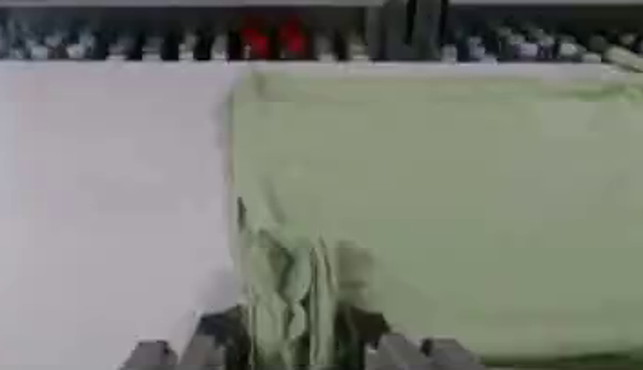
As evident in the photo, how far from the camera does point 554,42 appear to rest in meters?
1.429

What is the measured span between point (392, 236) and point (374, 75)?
22.8 cm

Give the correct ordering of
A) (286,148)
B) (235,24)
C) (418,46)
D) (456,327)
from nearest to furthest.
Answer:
1. (456,327)
2. (286,148)
3. (418,46)
4. (235,24)

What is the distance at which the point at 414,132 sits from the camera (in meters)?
0.406

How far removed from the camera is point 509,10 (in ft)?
4.860

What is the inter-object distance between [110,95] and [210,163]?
0.433 feet

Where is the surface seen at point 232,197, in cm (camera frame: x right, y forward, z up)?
(-4.9, 32.4, -0.7)

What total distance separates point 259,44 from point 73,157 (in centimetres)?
92.5

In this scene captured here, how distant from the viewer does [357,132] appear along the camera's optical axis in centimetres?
40.2

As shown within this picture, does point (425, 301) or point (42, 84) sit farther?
point (42, 84)

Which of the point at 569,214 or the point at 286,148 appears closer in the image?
the point at 569,214

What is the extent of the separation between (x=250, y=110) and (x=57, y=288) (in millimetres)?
206

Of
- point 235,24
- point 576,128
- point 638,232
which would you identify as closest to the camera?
point 638,232

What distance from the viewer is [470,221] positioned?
31.7cm

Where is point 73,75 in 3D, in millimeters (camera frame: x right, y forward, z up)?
(-201, 467, 89)

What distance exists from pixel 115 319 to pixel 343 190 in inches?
5.84

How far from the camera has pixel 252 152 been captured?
365 millimetres

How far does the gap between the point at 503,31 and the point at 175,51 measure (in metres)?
0.735

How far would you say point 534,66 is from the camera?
53.6 centimetres

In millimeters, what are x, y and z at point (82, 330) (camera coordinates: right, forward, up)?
(-94, 227, -57)

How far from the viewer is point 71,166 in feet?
1.116

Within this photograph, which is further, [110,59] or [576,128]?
[110,59]

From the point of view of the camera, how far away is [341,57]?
131.8cm
